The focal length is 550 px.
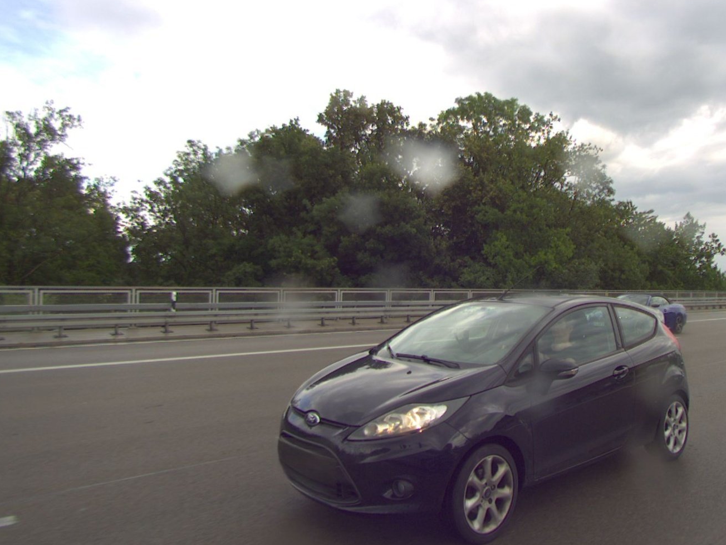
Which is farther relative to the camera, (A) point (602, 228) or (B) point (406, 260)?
(A) point (602, 228)

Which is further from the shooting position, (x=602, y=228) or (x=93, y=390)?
(x=602, y=228)

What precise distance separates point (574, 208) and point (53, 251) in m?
39.8

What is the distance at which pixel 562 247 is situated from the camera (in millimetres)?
35115

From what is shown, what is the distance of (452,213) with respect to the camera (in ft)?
137

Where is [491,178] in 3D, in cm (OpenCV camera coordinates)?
(1041, -727, 4383)

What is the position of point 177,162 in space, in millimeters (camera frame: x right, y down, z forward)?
(-14289, -8259, 45158)

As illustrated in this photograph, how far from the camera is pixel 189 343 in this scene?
1466cm

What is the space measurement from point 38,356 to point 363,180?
30521 millimetres

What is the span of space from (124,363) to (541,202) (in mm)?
30813

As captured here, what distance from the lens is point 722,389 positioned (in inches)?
305

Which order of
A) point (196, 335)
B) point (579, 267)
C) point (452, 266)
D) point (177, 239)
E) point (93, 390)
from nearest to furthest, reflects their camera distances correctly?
1. point (93, 390)
2. point (196, 335)
3. point (579, 267)
4. point (452, 266)
5. point (177, 239)

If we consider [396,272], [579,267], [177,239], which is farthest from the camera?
[177,239]

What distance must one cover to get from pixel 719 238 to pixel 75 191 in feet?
180

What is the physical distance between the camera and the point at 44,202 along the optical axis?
53.3m

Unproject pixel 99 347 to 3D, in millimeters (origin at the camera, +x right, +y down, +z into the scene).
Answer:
(-6240, 1734, 13908)

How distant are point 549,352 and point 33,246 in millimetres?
46718

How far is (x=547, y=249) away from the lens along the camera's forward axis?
35.8 meters

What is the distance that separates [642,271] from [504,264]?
467 inches

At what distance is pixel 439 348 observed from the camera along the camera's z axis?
4.52 m

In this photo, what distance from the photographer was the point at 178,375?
956cm

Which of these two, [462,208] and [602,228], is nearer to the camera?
[462,208]

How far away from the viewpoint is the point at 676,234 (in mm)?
50589
